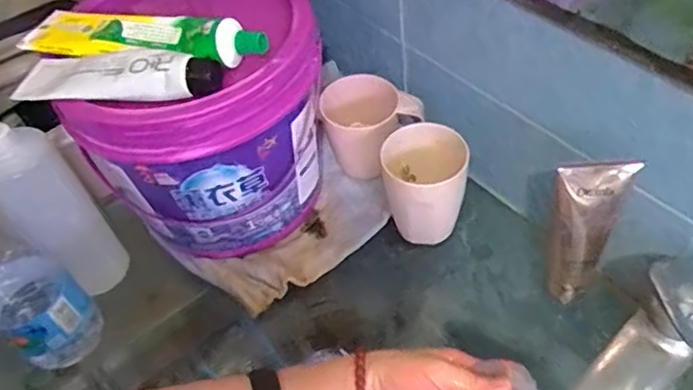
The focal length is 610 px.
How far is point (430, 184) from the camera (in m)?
0.54
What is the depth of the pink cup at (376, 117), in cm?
62.5
